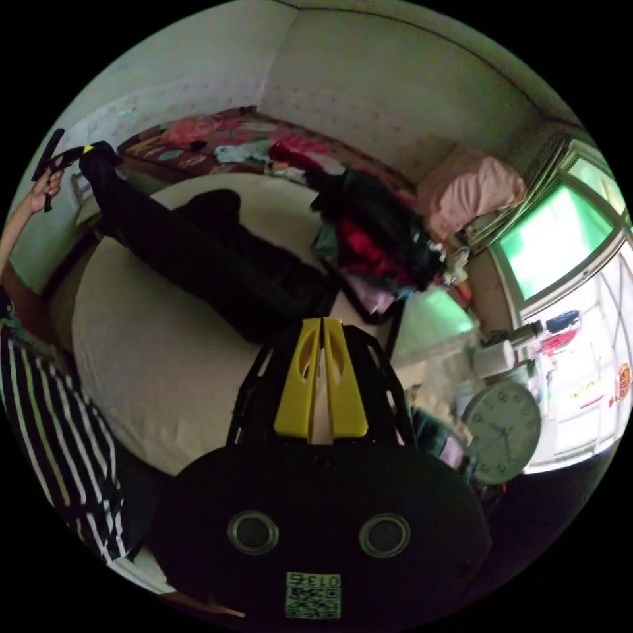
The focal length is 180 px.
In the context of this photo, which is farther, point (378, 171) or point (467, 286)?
point (378, 171)

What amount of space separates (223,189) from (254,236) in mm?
242

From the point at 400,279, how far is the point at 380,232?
0.13 meters

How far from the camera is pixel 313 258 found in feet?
1.74

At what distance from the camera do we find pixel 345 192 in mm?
351

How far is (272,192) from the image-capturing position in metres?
0.60

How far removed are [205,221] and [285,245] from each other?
0.843 ft

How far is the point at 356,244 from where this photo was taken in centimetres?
34.5

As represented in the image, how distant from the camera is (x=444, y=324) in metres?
0.60

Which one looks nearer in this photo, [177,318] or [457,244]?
[177,318]

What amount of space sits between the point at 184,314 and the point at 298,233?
0.41 metres

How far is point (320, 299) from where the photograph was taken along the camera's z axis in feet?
1.55

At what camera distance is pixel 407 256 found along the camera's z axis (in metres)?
0.35

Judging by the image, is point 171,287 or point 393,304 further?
point 393,304

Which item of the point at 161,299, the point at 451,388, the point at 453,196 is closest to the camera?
the point at 161,299

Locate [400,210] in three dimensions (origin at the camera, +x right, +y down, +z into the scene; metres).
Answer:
(0.201, -0.273, 0.378)

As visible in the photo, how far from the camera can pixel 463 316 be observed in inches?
26.70

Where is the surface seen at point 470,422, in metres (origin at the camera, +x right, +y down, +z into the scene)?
(0.467, 0.309, 0.400)

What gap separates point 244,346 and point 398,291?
0.39 metres

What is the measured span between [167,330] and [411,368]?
24.42 inches

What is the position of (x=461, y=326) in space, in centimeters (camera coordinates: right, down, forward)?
(60.2, 1.6, 64.3)

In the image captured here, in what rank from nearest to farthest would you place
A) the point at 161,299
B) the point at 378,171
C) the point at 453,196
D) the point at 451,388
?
the point at 161,299, the point at 451,388, the point at 453,196, the point at 378,171

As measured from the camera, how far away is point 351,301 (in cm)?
51.4
